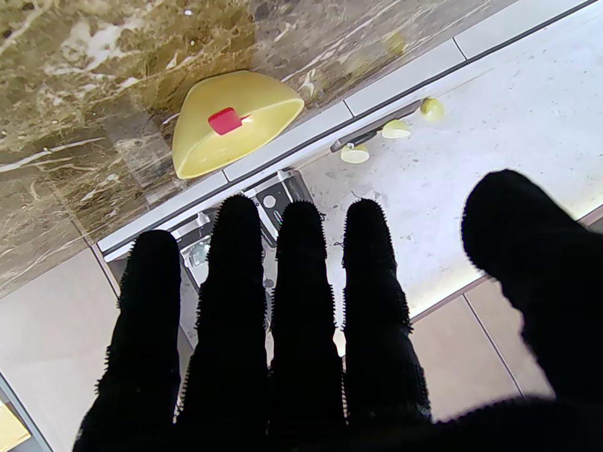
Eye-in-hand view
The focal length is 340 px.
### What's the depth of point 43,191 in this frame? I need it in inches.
9.5 in

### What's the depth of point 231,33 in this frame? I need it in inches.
7.4 in

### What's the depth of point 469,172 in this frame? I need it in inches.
23.0 in

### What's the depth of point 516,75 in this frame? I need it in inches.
24.0 in

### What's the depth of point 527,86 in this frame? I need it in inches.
23.8 in

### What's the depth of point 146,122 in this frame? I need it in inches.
9.0 in

